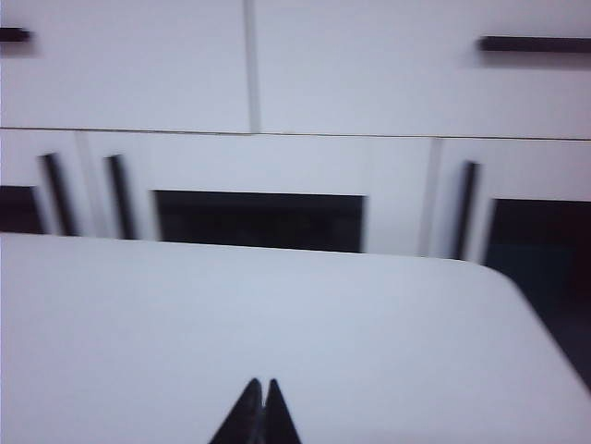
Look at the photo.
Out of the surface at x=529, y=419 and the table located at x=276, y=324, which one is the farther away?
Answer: table located at x=276, y=324
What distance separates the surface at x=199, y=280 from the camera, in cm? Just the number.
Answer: 39.9
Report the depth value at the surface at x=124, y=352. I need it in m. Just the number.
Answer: 0.309
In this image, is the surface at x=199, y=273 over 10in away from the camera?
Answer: Yep
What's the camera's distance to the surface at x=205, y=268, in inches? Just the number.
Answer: 16.6
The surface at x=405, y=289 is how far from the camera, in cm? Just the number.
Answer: 39.2
